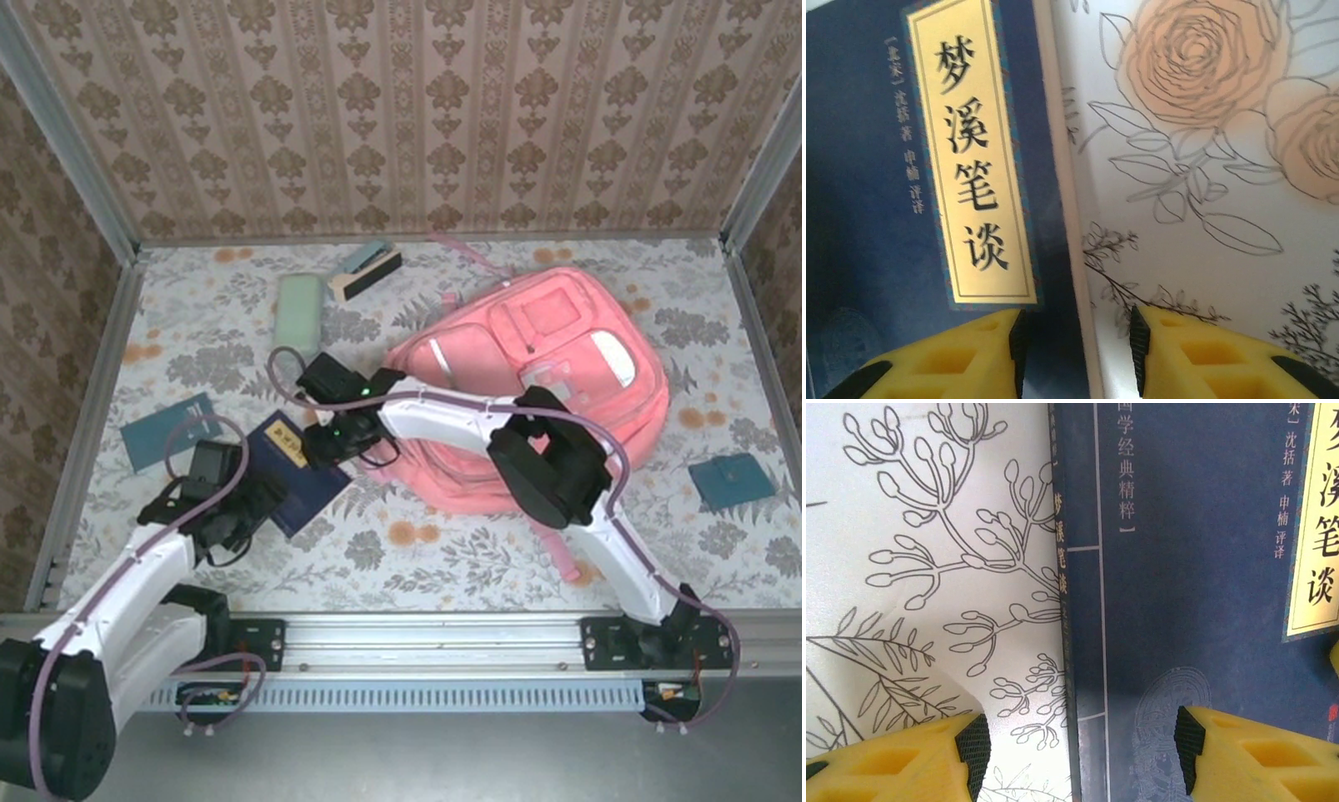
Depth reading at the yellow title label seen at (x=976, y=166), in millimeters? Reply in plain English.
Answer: The z-distance from the camera to the yellow title label seen at (x=976, y=166) is 97 mm.
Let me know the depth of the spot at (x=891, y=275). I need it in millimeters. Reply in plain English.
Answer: In camera coordinates, the spot at (x=891, y=275) has a depth of 111 mm.
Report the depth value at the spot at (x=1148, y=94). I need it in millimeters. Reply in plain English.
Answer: The spot at (x=1148, y=94) has a depth from the camera of 89 mm.
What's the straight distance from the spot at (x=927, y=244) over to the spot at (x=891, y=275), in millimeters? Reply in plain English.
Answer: The direct distance between the spot at (x=927, y=244) and the spot at (x=891, y=275) works out to 20 mm.
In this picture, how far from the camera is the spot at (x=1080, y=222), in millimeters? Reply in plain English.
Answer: The depth at the spot at (x=1080, y=222) is 98 mm.
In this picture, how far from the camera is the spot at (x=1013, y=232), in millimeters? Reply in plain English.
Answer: Seen from the camera, the spot at (x=1013, y=232) lies at a depth of 94 mm.
